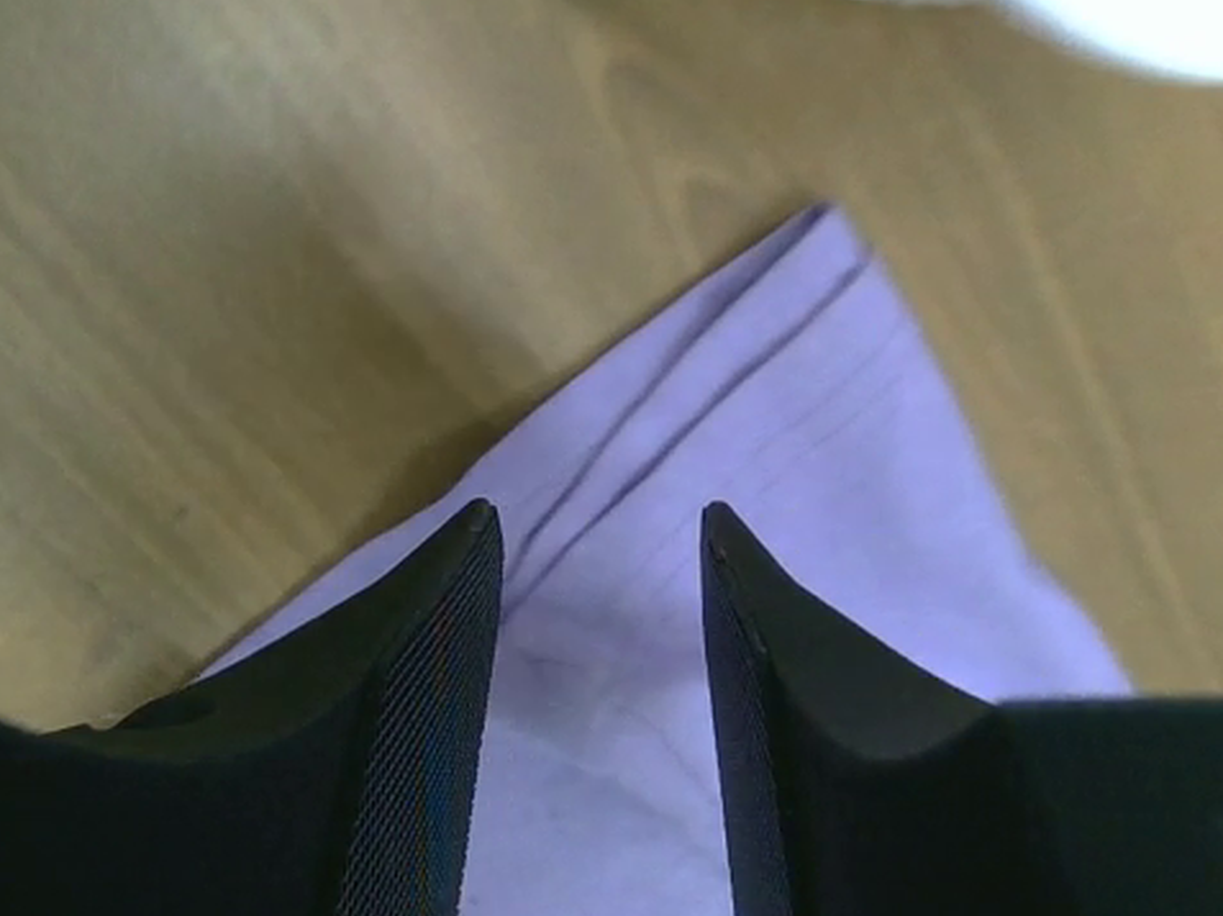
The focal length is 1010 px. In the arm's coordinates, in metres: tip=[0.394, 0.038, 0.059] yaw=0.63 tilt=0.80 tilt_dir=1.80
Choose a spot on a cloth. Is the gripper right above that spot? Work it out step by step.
Cloth: at (788, 396)
Going straight down, the gripper lands at: (525, 473)
Offset right in the image: about 0.052 m
Offset up in the image: about 0.013 m
Image right, in the arm's axes = (cos(yaw), sin(yaw)) = (cos(0.63), sin(0.63)) = (0.808, 0.589)
Image up, in the arm's axes = (-sin(yaw), cos(yaw)) = (-0.589, 0.808)
Move = offset right * image right + offset up * image up = 0.052 * (0.808, 0.589) + 0.013 * (-0.589, 0.808) = (0.034, 0.041) m
Target = tip + move = (0.394, 0.038) + (0.034, 0.041) = (0.428, 0.079) m
Length of the move = sqrt(0.034^2 + 0.041^2) = 0.053 m
Lined up (within 0.02 m)? 0.053 >= 0.02, so no
